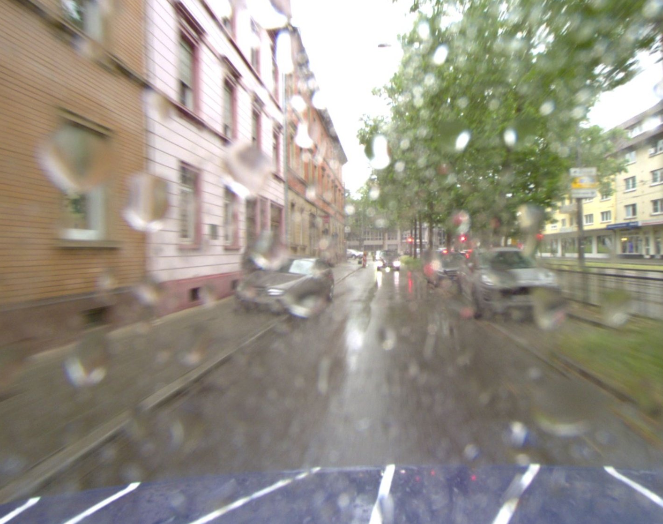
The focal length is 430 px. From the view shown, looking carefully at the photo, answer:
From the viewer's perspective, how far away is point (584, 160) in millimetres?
29130

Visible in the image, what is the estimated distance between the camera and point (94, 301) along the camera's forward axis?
7606mm

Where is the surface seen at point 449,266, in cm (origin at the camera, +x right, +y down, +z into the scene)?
(498, 20, 1706)

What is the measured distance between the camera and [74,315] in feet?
23.0

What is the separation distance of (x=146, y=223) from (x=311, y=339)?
4.06 meters

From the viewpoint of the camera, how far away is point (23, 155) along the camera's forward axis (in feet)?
20.6

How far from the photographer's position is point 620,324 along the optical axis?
7491 mm

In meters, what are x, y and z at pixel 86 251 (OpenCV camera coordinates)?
(-3.76, -0.18, 7.37)

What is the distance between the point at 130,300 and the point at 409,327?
541 centimetres

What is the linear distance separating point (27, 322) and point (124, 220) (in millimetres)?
2751

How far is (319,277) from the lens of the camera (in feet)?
38.7

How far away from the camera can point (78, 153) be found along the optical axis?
751cm

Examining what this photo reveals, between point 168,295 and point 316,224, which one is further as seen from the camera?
point 316,224

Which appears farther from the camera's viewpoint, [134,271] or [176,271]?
[176,271]

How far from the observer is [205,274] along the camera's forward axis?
11.9 m

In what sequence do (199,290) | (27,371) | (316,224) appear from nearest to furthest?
(27,371)
(199,290)
(316,224)

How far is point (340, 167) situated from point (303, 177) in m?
21.9

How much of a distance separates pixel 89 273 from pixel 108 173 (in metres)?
1.77

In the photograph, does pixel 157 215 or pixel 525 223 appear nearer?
pixel 157 215

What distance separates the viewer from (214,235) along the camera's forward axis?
1238 cm

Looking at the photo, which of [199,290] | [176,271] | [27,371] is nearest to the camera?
[27,371]

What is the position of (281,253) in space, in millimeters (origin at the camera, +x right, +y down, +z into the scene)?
(-2138, -432, 20578)

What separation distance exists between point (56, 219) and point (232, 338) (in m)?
3.31
